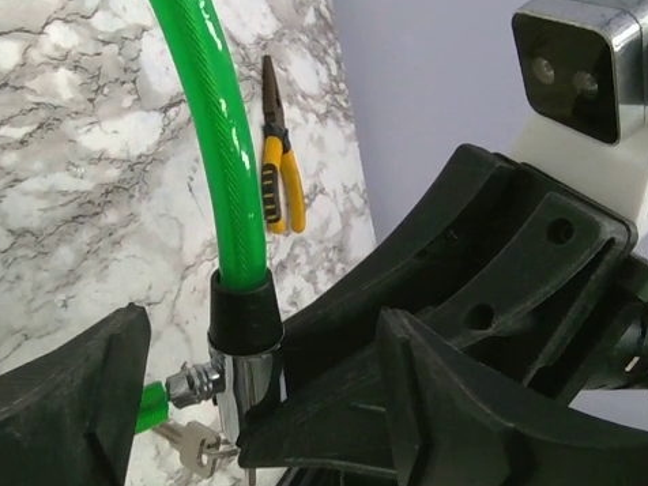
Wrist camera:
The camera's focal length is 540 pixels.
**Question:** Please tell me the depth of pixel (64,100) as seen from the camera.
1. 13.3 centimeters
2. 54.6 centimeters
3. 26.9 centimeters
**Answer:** 3

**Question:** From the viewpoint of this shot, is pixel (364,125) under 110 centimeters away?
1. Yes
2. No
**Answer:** 1

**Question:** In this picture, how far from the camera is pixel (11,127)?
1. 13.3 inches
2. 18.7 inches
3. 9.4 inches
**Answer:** 3

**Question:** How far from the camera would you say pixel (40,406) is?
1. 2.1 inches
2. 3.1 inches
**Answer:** 2

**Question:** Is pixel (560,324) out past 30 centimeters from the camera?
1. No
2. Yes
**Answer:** 1

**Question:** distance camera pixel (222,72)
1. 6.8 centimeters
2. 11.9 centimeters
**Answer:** 2

